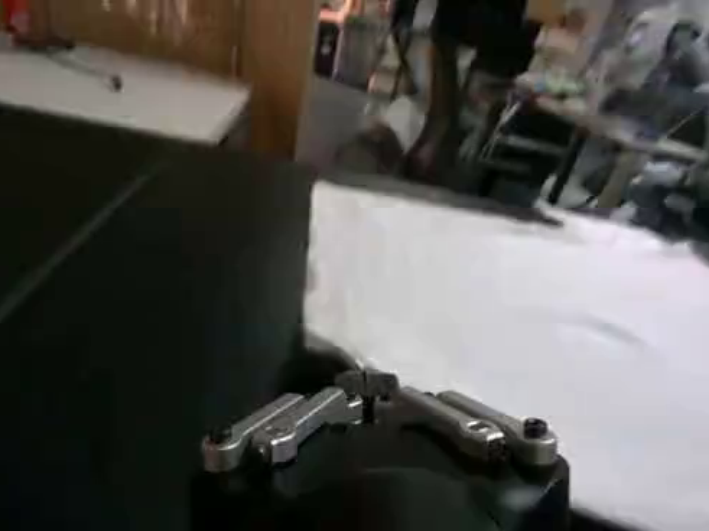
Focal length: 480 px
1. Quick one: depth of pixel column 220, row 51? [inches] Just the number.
49.6
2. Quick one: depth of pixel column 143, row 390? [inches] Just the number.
11.7
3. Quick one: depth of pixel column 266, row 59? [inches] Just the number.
46.7
